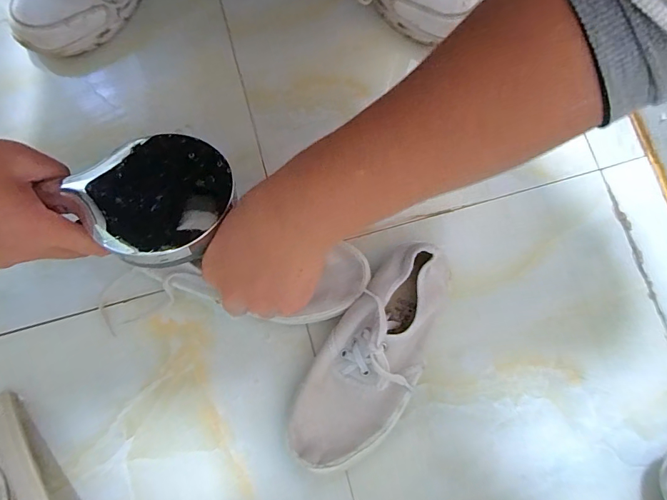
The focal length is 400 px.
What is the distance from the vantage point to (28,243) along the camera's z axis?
0.811ft

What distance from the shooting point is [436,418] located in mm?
331

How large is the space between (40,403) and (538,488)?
1.342ft

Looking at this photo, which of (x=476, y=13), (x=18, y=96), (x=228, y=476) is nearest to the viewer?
(x=476, y=13)

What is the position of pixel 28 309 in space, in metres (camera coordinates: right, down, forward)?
(-0.263, 0.051, 0.342)

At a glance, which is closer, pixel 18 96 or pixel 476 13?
pixel 476 13

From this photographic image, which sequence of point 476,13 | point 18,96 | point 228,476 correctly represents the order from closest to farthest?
point 476,13
point 228,476
point 18,96

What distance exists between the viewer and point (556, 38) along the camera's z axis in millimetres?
140

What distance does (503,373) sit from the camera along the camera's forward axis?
337 millimetres

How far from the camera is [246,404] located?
0.33m

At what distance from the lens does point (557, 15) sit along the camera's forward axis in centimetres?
13.8

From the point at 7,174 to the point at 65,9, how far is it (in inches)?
8.14

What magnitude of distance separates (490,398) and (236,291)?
0.23 metres

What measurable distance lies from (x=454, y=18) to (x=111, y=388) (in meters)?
0.43

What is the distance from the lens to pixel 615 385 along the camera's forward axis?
335mm

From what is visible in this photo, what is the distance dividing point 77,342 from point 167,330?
7.6 cm

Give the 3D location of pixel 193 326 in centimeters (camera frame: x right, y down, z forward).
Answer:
(-12.0, 6.5, 34.1)

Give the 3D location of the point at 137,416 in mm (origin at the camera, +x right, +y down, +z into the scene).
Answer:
(-161, 136, 326)

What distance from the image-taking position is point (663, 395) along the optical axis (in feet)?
1.10

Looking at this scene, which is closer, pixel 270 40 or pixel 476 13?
pixel 476 13

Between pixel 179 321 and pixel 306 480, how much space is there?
0.547ft

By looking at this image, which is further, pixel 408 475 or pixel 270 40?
pixel 270 40

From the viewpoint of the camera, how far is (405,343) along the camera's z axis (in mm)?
310
